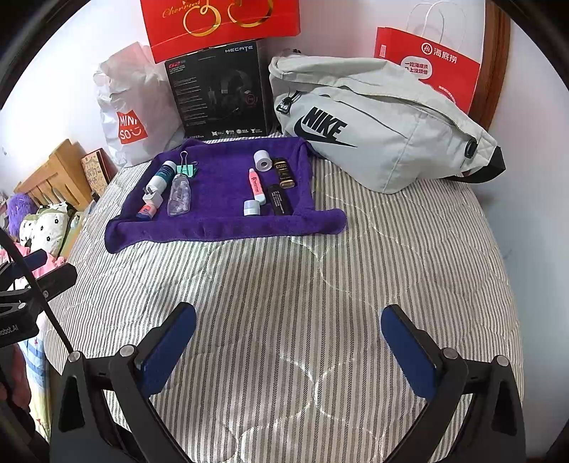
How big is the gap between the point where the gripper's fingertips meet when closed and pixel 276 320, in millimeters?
123

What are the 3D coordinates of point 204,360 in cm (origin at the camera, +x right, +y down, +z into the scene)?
(-9.8, 13.5, 21.2)

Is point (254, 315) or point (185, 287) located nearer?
point (254, 315)

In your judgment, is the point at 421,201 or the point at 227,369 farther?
the point at 421,201

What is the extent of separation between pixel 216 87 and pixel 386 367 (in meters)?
0.56

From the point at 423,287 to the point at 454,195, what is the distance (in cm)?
23.8

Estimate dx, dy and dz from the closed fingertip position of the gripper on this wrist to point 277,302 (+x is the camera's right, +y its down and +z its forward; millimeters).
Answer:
(-15, 35, 123)

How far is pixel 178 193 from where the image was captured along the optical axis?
334mm

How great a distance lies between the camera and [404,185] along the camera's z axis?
33.4 centimetres

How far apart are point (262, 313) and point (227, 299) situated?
1.91 inches

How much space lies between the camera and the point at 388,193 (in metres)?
0.34

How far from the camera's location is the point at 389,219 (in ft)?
1.03

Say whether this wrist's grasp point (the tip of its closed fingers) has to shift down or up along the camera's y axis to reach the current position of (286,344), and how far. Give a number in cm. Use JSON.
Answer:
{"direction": "down", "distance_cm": 7.5}

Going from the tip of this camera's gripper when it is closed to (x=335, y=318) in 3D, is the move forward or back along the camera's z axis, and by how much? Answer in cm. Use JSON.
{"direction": "forward", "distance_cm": 10.7}

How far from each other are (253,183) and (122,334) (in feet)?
1.04

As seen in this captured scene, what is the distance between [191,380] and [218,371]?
0.04m

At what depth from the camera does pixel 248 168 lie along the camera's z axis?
0.39m

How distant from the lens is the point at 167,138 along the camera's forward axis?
1.433 ft

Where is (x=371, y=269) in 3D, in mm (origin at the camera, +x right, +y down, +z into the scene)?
(107, 35, 269)

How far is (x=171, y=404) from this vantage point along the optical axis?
177mm

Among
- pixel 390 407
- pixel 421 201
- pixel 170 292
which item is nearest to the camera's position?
pixel 390 407

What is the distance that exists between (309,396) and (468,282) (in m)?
0.27

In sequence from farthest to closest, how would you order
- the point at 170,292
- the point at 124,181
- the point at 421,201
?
the point at 124,181, the point at 421,201, the point at 170,292

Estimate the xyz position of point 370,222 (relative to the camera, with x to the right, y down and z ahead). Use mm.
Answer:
(122, -30, 313)

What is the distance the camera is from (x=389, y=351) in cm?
20.8

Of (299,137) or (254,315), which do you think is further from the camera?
(299,137)

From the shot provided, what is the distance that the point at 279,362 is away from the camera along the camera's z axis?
211 mm
